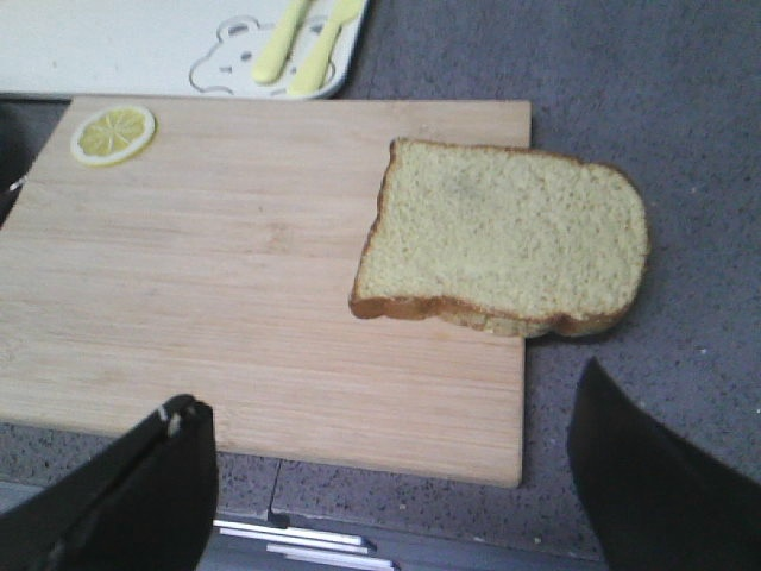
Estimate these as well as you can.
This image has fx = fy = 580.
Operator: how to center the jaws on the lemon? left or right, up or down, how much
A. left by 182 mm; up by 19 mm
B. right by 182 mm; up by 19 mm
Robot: A.
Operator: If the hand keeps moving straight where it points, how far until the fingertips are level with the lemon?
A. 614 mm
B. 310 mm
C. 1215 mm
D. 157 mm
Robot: B.
